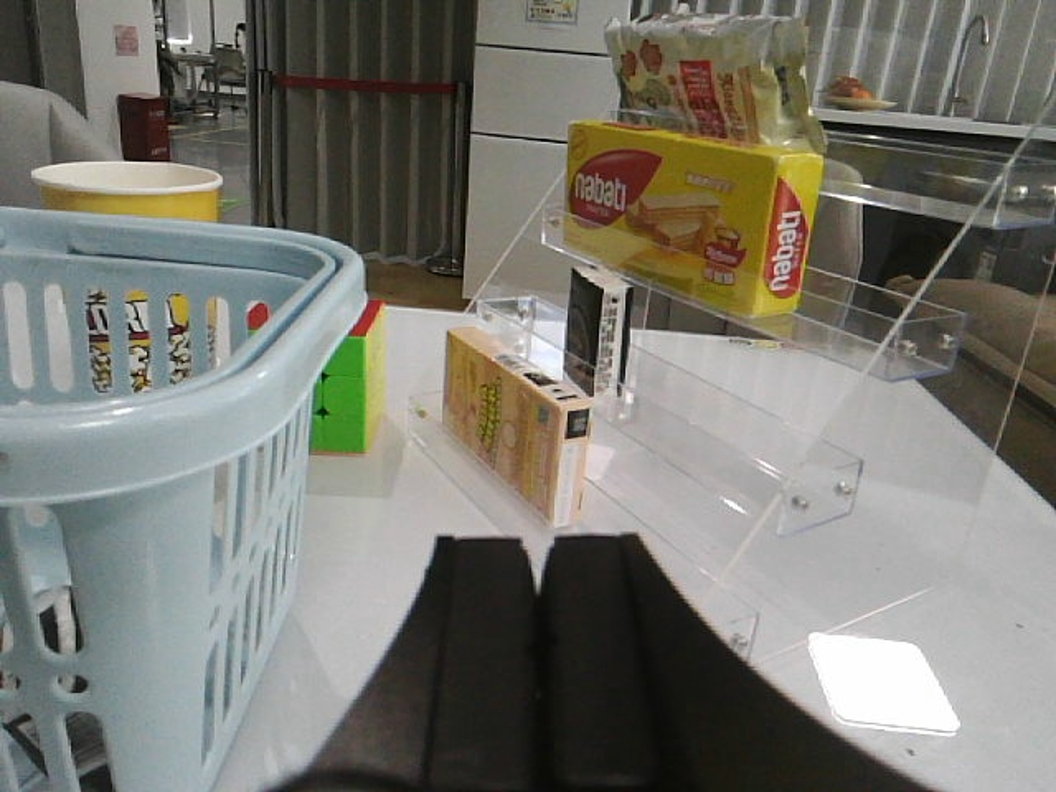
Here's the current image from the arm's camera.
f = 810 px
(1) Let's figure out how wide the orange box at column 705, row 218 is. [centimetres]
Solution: About 9.1 cm, judging by the image.
